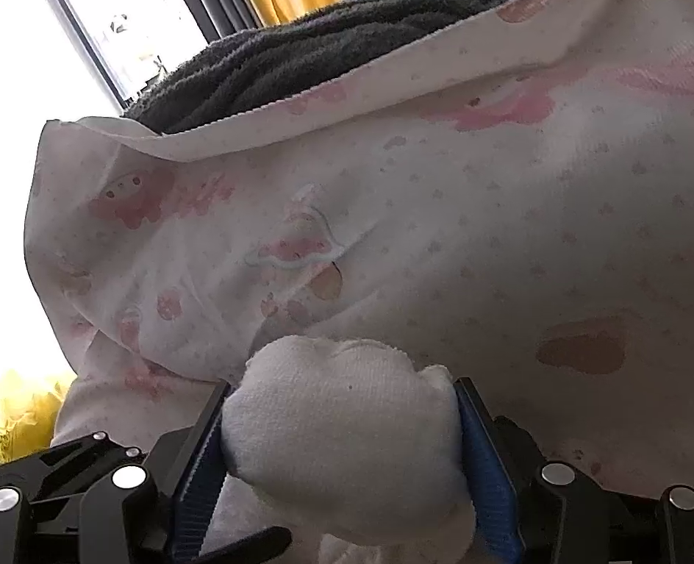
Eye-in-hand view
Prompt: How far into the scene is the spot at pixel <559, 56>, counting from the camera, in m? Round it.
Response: 0.15

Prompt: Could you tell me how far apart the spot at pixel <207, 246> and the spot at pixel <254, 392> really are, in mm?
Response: 154

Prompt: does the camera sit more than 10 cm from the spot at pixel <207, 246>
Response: Yes

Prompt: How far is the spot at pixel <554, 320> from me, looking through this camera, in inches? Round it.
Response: 5

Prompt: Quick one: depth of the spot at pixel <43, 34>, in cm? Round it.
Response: 152

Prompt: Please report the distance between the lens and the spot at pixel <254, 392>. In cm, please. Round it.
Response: 10

